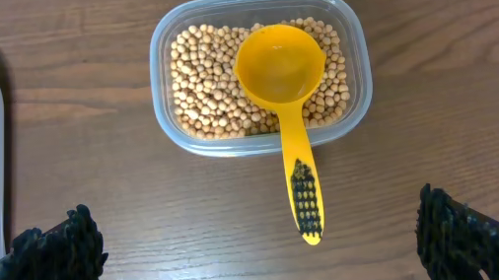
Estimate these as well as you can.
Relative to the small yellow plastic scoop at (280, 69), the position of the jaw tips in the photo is lower.
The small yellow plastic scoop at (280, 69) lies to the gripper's right.
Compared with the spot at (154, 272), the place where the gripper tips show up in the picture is higher.
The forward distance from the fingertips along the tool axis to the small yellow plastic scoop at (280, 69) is 0.172 metres.
